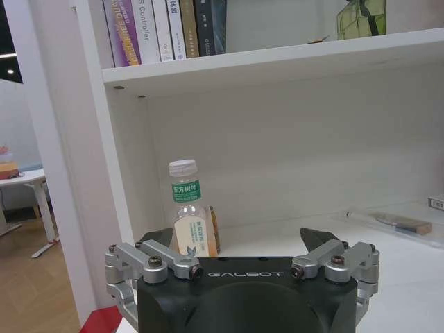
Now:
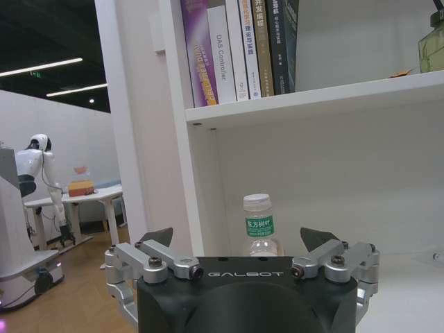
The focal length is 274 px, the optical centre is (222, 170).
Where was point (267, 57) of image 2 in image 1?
[191, 17]
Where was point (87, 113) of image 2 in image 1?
[5, 85]
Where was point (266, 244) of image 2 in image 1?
[193, 209]
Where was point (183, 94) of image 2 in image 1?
[99, 52]
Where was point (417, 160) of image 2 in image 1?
[336, 129]
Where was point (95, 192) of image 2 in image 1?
[20, 175]
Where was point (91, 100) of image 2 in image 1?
[10, 71]
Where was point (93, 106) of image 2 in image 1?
[12, 77]
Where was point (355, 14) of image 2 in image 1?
out of view
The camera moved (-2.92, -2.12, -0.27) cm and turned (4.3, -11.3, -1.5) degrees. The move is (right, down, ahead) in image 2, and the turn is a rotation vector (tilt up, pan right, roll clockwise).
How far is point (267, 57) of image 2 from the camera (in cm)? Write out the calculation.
Match in image 1: (191, 17)
Lens distortion: small
Corrected for the turn = (191, 17) rotated by (-4.3, 11.3, 1.5) degrees = (249, 43)
Parallax in x = 249 − 267 = -18 px
Pixels from centre = 249 − 222 = 27 px
Depth = (focal length × move right − pixels from centre × move ahead) ÷ parallax = (274 × (-2.92) − 27 × (-0.27)) ÷ (-18) = (-800.08 − (-7.29)) ÷ (-18) = -792.79 ÷ (-18) = 44.0 cm
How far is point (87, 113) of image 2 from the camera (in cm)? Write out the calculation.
Match in image 1: (5, 85)
Lens distortion: small
Corrected for the turn = (5, 85) rotated by (-4.3, 11.3, 1.5) degrees = (87, 111)
Parallax in y = 111 − 113 = -2 px, too small to triangulate
Estimated depth ≈ 470.8 cm
